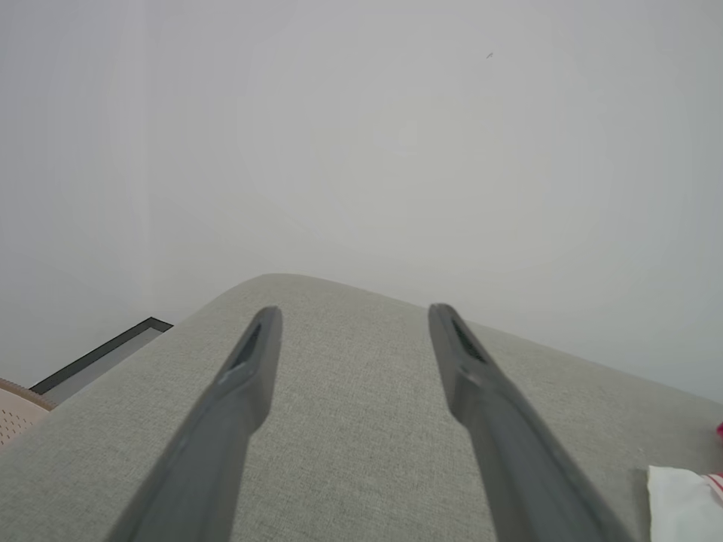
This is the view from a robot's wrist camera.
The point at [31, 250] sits 584 mm from the camera.
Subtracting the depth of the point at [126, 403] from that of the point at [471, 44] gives 224 mm.
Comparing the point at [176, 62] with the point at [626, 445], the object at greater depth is the point at [176, 62].
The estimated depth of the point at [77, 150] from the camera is 600 mm.
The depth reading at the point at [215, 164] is 680 mm.
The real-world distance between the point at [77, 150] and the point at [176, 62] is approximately 228 mm.
